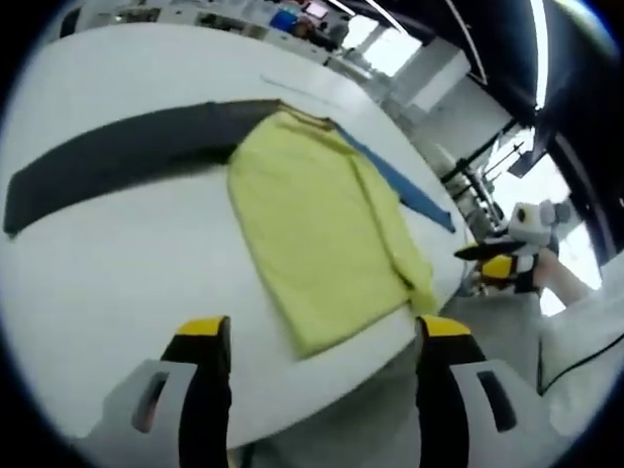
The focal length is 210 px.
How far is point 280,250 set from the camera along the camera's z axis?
0.192 m

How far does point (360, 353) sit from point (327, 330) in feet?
0.157

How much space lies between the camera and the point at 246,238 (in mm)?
182

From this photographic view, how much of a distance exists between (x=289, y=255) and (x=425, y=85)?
14.765ft

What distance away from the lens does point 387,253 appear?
0.278 metres

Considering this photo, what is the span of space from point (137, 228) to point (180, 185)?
0.060 metres

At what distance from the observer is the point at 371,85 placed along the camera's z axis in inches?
77.86

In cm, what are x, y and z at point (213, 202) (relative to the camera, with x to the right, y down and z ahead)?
(-9.1, -2.8, 18.2)

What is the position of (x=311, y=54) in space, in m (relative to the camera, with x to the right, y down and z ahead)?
(-0.035, -1.997, 1.766)

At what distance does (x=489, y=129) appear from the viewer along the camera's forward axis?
113.36 inches

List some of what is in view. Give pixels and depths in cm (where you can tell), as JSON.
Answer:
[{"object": "dark grey sleeve", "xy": [121, 158]}, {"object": "blue sleeve", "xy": [399, 183], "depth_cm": 45.2}, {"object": "yellow garment", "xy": [318, 228], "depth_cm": 23.3}, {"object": "white desk", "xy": [121, 274]}]

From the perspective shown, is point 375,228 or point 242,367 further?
point 375,228

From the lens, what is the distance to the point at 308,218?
0.232 meters

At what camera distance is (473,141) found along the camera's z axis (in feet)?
10.592

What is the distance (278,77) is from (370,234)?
0.480 m

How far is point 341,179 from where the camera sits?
317 millimetres

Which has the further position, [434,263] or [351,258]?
[434,263]

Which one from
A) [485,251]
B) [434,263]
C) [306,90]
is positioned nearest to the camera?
[485,251]
